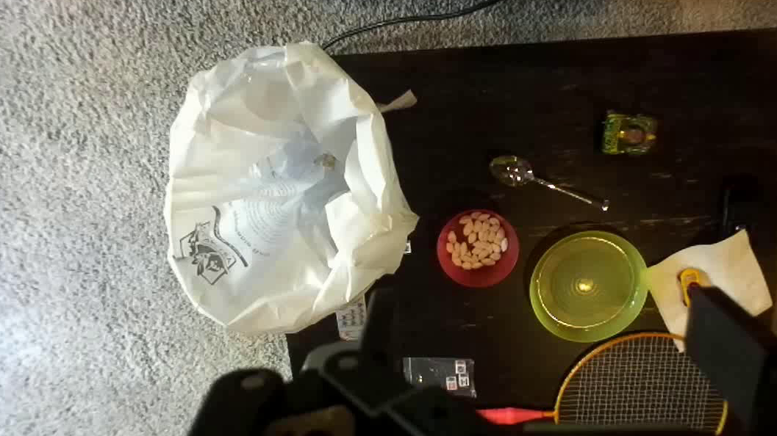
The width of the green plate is 18.7 centimeters.
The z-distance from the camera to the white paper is 84.7 centimeters.
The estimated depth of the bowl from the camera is 85.0 centimeters.
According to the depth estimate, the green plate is 84.9 centimeters from the camera.
